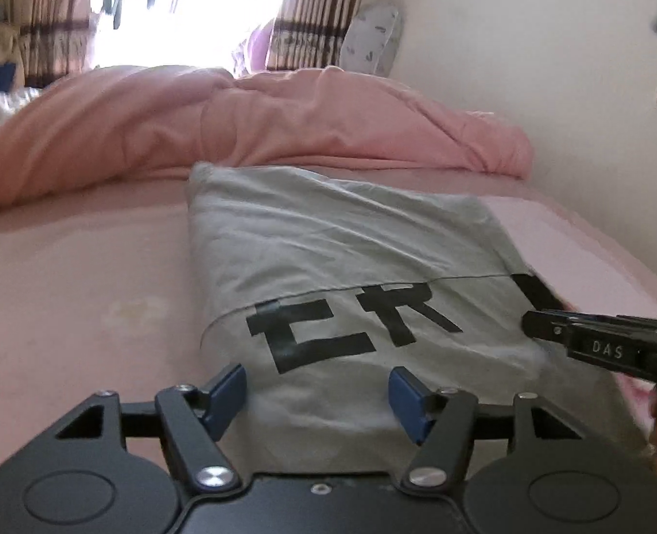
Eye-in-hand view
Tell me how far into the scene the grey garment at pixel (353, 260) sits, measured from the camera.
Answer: 21.9 cm
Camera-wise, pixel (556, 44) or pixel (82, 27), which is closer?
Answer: pixel (556, 44)
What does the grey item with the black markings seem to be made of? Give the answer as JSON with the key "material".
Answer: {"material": "fabric"}
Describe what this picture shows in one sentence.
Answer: A black gripper with blue tips is held in front of a folded grey cloth item with black markings, lying on a bed with pink bedding near a bright window.
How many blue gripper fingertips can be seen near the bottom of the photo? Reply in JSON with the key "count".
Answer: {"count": 2}
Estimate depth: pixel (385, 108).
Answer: 68.7 cm
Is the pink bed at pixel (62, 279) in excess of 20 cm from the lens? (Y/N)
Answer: Y
